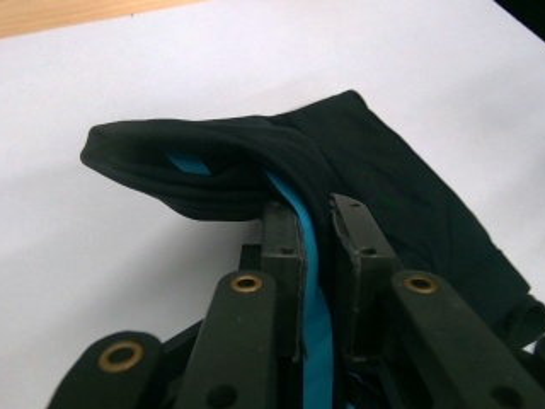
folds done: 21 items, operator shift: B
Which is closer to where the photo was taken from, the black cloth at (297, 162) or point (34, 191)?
black cloth at (297, 162)
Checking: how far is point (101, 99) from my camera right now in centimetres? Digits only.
23.4
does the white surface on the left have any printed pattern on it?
No, it's plain white with just some soft shading.
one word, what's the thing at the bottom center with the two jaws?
Gripper
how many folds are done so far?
21 items
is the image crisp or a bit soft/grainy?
A bit soft and grainy
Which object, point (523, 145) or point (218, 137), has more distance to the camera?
point (523, 145)
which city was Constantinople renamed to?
Constantinople is now called Istanbul.
